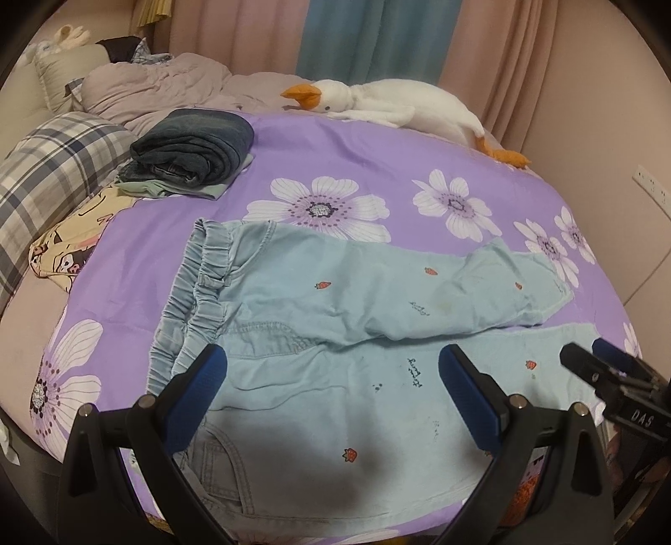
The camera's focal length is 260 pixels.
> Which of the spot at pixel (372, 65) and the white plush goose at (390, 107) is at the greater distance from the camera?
The spot at pixel (372, 65)
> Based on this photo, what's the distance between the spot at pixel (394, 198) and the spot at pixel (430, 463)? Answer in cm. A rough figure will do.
~44 centimeters
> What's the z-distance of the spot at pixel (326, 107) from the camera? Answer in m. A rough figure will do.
~0.70 meters
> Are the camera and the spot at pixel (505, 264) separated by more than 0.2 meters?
Yes
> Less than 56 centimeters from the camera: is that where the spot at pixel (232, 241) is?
Yes
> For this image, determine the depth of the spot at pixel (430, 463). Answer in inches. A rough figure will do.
~7 inches
